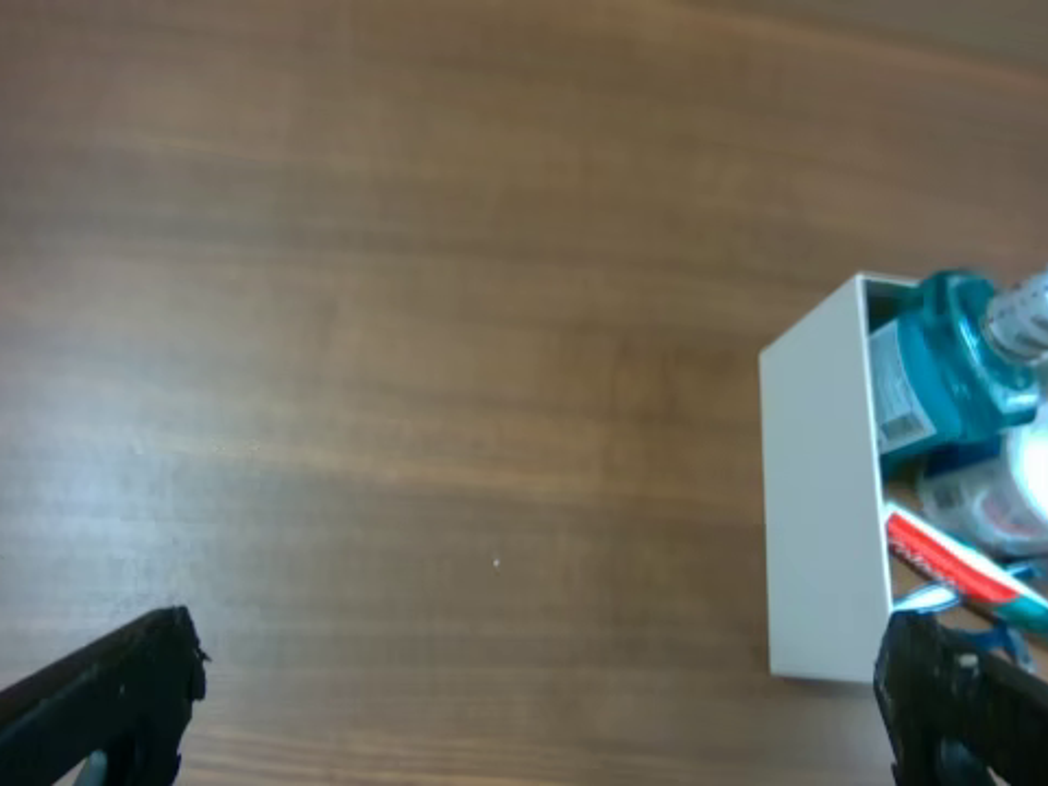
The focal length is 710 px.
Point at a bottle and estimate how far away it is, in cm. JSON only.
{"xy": [968, 337], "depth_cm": 29.4}
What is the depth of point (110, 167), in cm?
39.9
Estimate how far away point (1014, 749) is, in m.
0.068
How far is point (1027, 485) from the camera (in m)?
0.340
